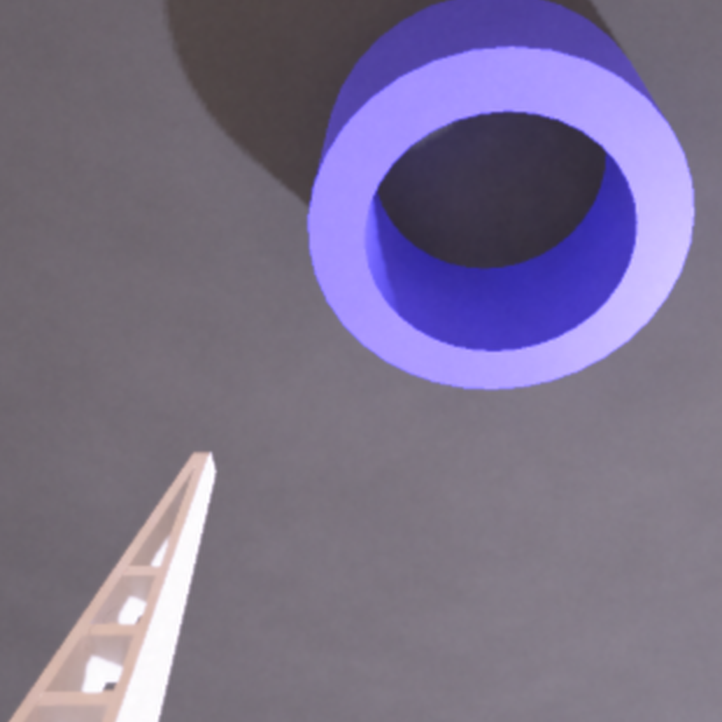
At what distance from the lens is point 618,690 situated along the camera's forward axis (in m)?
0.456

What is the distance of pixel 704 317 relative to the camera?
0.283 metres

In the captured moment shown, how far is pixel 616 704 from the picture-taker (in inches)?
18.37

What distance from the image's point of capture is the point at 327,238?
0.219m

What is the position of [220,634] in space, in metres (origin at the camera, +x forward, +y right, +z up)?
(0.434, -0.075, -0.149)

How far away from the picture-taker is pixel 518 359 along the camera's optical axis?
241 millimetres

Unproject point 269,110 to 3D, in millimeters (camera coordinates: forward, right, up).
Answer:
(247, -27, 77)

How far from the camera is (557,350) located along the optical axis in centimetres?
23.8

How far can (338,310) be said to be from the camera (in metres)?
0.234

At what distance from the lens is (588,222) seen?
0.845 feet

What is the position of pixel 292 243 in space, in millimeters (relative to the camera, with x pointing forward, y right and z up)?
(276, -23, 41)

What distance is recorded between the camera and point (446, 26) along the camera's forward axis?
204mm
